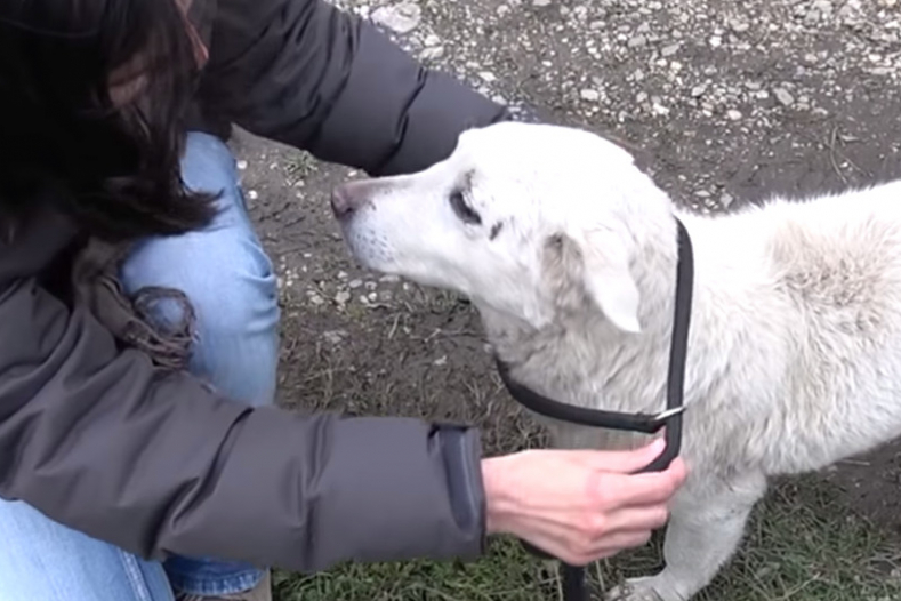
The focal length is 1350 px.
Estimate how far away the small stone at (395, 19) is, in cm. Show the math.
Opposite edges: (371, 19), (420, 8)
True size ≈ 14.7 cm
Apparent size = √((420 - 371)² + (19 - 8)²) = 50 px
Distance from the camera = focal length · true size / apparent size = 1350 · 14.7 / 50 = 396.9 cm
